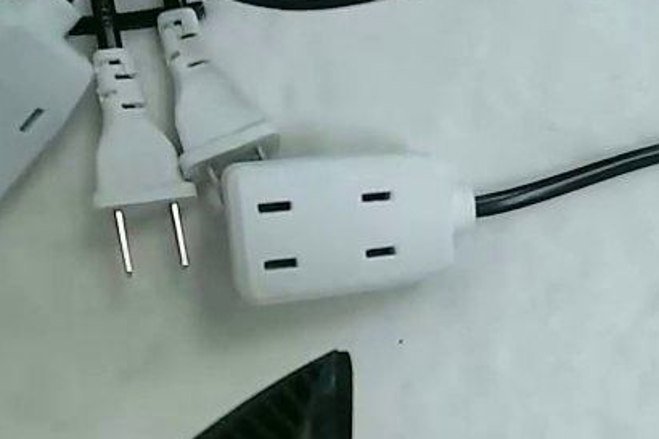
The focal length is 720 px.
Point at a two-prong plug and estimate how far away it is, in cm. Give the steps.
Pixel: (135, 163)
Endpoints: (96, 161), (175, 160)
Span in the image = √((175 − 96)² + (161 − 160)²) = 79 px
Actual span ≈ 1.9 cm
Depth = focal length × actual span / span in the image = 720 × 1.9 / 79 = 17.3 cm
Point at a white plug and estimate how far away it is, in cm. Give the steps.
Pixel: (322, 224)
Endpoints: (228, 235), (473, 214)
Span in the image = √((473 − 228)² + (235 − 214)²) = 246 px
Actual span ≈ 5.7 cm
Depth = focal length × actual span / span in the image = 720 × 5.7 / 246 = 16.7 cm
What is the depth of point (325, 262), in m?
0.159
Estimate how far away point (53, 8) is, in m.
0.161
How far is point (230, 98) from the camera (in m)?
0.172
